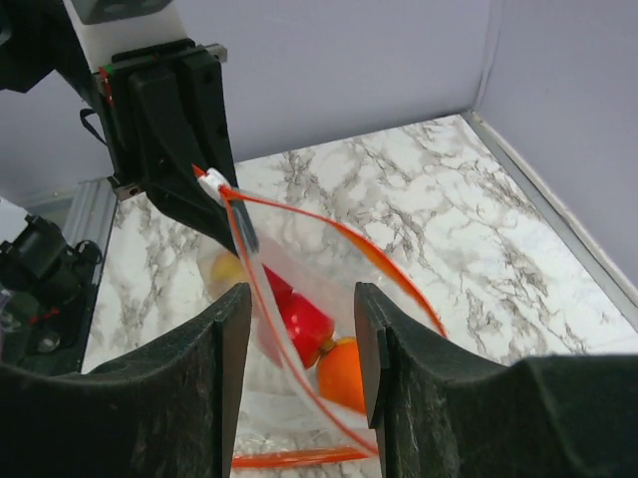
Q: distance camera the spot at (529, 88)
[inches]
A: Approximately 25 in.
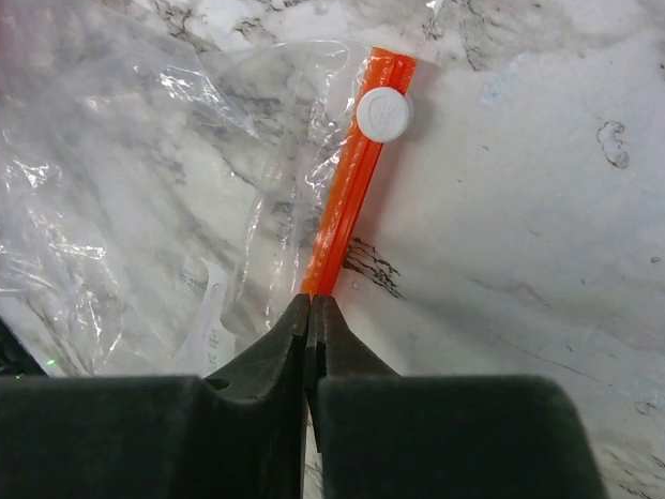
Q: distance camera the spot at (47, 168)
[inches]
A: Approximately 12 in.
